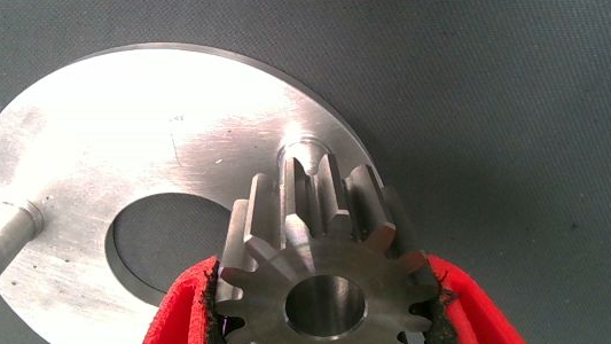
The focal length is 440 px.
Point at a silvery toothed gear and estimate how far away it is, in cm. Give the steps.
Pixel: (324, 295)
Edge pixels: (240, 318), (396, 227)
Size in pixels = √((396 − 240)² + (318 − 227)²) = 181 px
Real size ≈ 3.3 cm
Distance = focal length × real size / size in pixels = 440 × 3.3 / 181 = 8.0 cm
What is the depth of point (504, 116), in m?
0.127
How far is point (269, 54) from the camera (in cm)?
11.9
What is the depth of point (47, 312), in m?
0.154
